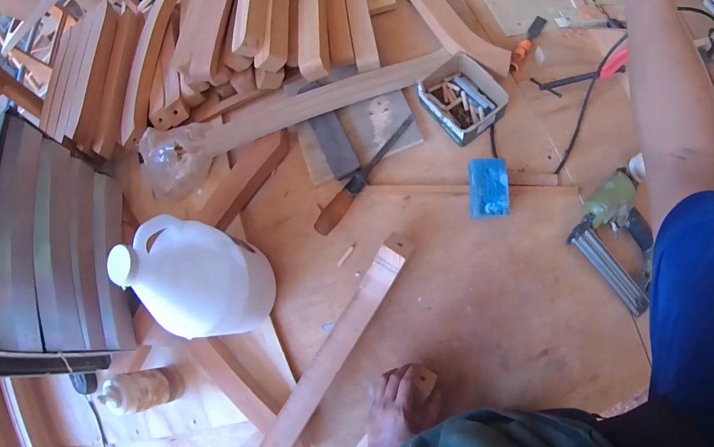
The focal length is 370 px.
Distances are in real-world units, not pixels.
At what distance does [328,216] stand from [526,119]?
395mm

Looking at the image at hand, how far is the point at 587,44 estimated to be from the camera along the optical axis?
23.87 inches

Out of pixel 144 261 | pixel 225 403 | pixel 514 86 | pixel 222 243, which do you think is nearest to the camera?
pixel 144 261

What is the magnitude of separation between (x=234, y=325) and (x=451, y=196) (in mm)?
395

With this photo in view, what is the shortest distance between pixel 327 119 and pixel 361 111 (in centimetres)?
6.3

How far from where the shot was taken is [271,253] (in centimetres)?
62.1

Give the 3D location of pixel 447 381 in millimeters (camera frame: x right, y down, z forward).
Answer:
(133, 253, 539)

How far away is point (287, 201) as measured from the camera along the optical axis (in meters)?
0.64

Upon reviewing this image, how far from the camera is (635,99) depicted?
0.28 m

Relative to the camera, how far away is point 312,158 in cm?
63.8

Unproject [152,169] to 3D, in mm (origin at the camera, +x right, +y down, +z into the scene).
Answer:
(-396, -92, 624)

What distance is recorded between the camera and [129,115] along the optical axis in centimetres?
63.8

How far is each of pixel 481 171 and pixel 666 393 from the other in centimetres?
42.7

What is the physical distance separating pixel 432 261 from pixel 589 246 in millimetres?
263

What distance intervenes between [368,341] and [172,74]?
66.1cm

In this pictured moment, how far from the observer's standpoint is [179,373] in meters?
0.57

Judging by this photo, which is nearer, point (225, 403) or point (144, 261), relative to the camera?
point (144, 261)

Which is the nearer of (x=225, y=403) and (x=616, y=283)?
(x=616, y=283)

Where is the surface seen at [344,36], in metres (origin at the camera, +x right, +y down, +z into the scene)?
(-0.036, -0.342, 0.626)

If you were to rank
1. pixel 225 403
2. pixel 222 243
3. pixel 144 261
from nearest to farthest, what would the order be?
pixel 144 261 → pixel 222 243 → pixel 225 403

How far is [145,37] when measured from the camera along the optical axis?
674mm

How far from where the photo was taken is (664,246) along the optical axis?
0.718ft
